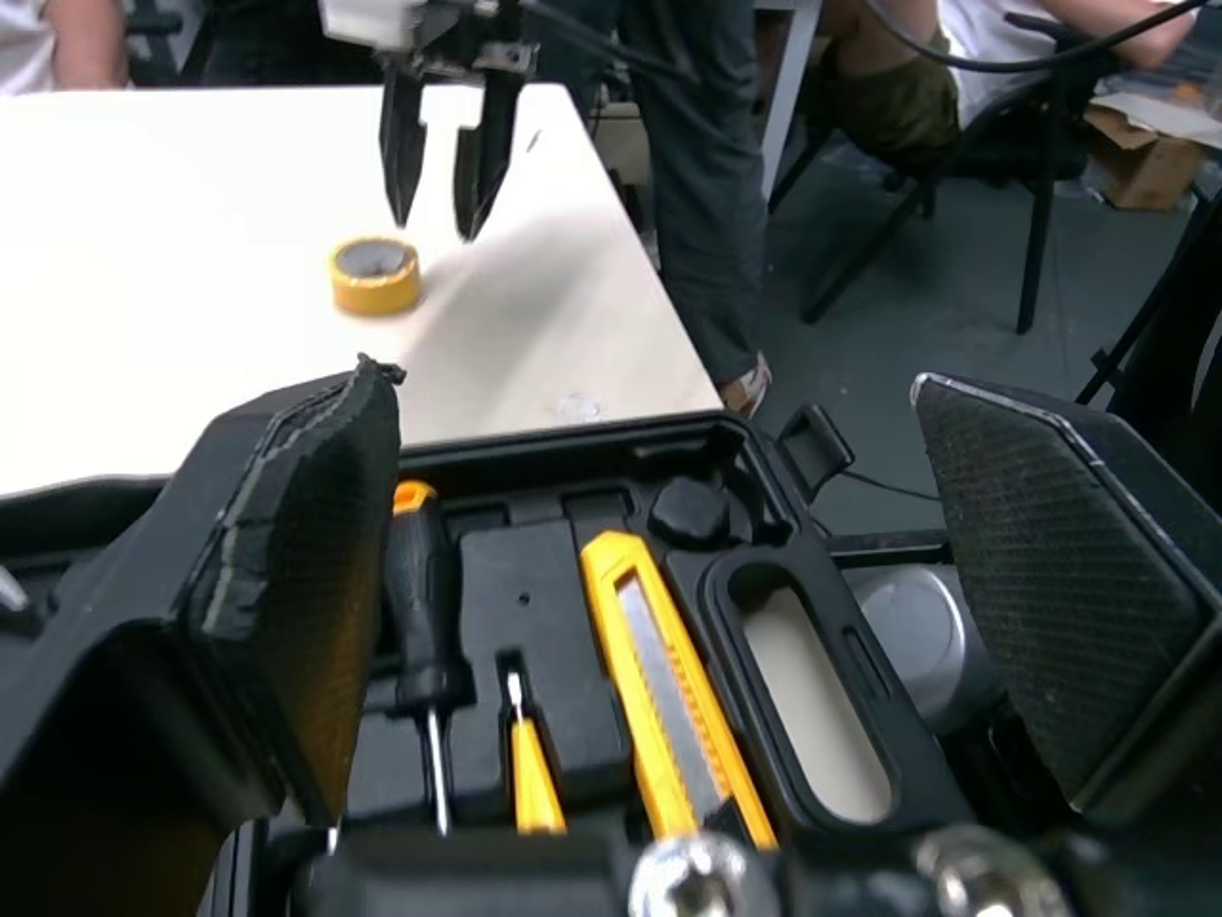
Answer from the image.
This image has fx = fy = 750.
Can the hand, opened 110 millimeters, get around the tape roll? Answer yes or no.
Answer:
yes
